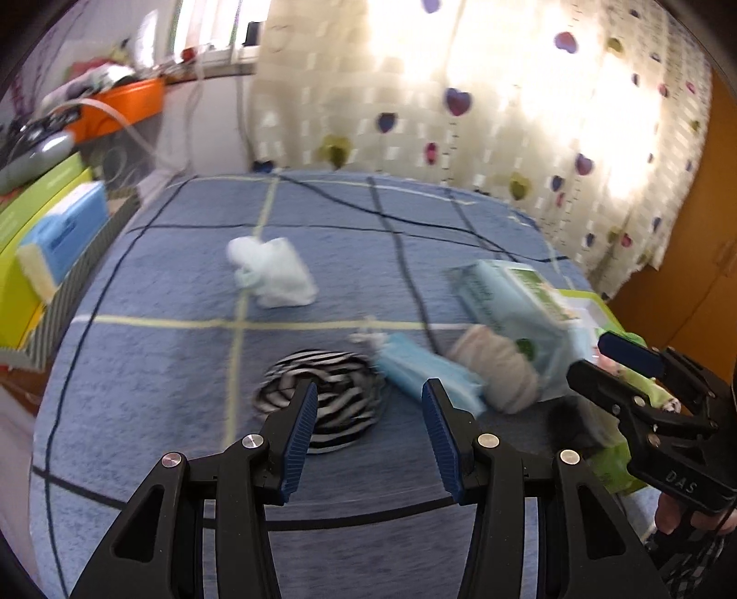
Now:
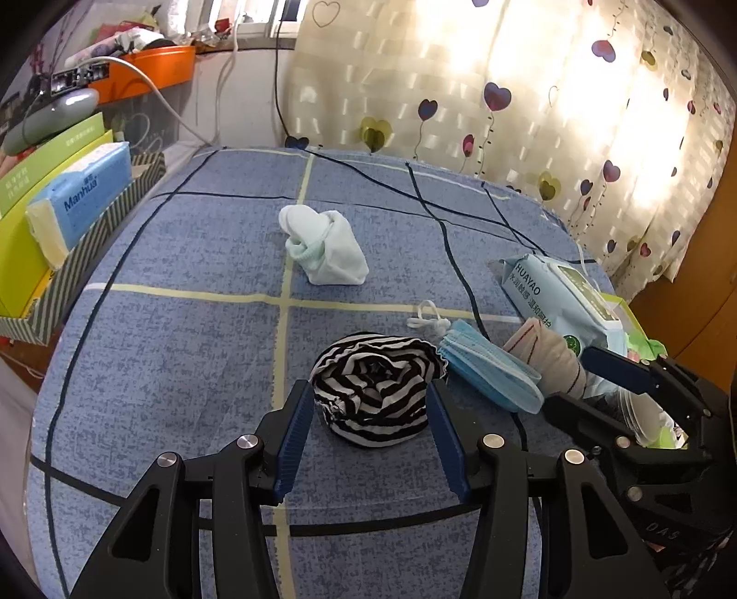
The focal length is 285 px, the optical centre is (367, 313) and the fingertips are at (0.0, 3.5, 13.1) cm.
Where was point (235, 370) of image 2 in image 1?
[196, 388]
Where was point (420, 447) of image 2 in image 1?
[358, 454]
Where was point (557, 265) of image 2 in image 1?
[509, 269]
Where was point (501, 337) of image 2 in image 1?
[448, 346]
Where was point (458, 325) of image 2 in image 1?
[397, 337]
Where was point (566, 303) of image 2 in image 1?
[517, 307]
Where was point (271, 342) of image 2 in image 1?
[227, 361]
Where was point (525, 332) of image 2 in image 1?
[467, 340]
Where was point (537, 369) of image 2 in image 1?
[482, 376]
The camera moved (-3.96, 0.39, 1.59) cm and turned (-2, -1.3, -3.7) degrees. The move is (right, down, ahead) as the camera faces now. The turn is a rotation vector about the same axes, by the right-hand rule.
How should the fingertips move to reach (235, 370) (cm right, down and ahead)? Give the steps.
In image 1: (196, 388)
Lens distortion: too large to triangulate
Estimated depth ≈ 16.0 cm
Right of the camera ≈ -8.2 cm
Down from the camera ≈ 3.5 cm
Offset = (right, down, depth) − fingertips = (-8.2, 3.5, 16.0) − (0.0, 3.5, 13.1) = (-8.2, 0.0, 2.9) cm
Between the fingers? no
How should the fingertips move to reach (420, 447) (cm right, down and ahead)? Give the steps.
In image 1: (358, 454)
Lens distortion: too large to triangulate
Estimated depth ≈ 15.7 cm
Right of the camera ≈ 3.2 cm
Down from the camera ≈ 8.1 cm
Offset = (right, down, depth) − fingertips = (3.2, 8.1, 15.7) − (0.0, 3.5, 13.1) = (3.2, 4.6, 2.6) cm
Between the fingers? no
